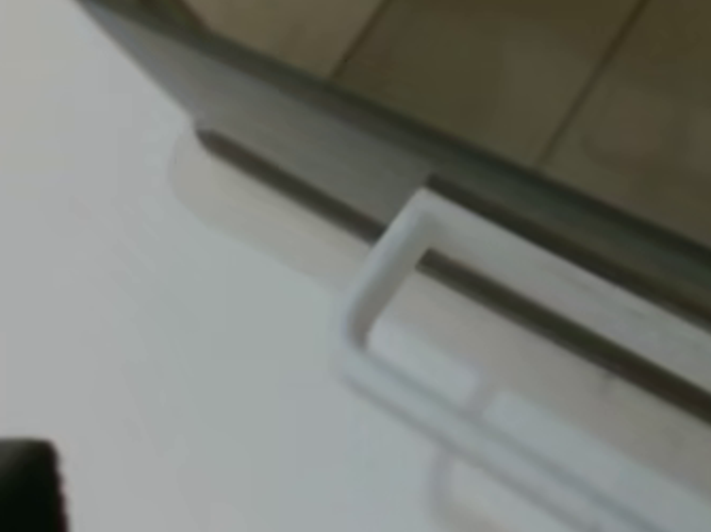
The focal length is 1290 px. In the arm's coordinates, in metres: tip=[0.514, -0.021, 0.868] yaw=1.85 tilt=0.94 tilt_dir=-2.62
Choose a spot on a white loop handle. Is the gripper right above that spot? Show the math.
White loop handle: at (620, 447)
Spot straight below the gripper: below the image
Offset right in the image ~ -0.021 m
Offset up in the image ~ 0.054 m
Image right, in the arm's axes = (cos(yaw), sin(yaw)) = (cos(1.85), sin(1.85)) = (-0.276, 0.961)
Image up, in the arm's axes = (-sin(yaw), cos(yaw)) = (-0.961, -0.276)
Move = offset right * image right + offset up * image up = -0.021 * (-0.276, 0.961) + 0.054 * (-0.961, -0.276) = (-0.046, -0.035) m
Target = tip + move = (0.514, -0.021) + (-0.046, -0.035) = (0.468, -0.056) m
Length of the move = sqrt((-0.046)**2 + (-0.035)**2) = 0.058 m
Lined up (within 0.02 m)? 0.058 >= 0.02, so no
